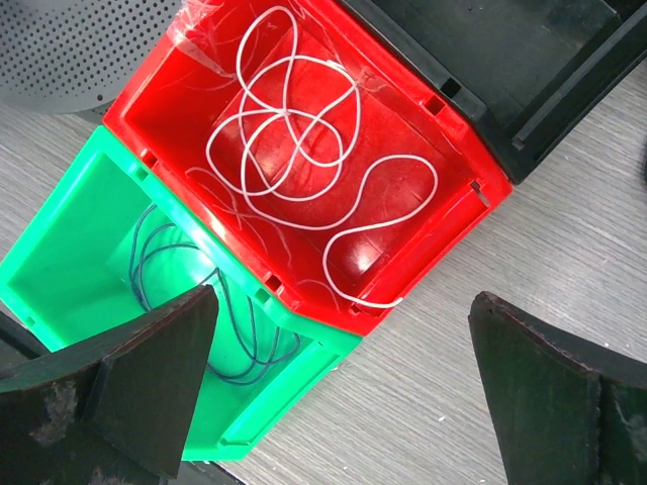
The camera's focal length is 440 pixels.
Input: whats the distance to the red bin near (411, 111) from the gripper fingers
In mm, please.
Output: About 112 millimeters
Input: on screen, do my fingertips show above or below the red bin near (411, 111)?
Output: Below
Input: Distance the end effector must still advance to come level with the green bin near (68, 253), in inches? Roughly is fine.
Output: About 3 inches
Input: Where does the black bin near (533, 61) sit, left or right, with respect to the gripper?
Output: Right
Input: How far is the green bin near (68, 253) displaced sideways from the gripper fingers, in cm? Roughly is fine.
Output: 17 centimeters left
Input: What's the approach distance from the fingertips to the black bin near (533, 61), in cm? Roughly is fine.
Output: About 16 centimeters
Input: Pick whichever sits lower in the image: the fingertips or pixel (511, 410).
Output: Pixel (511, 410)
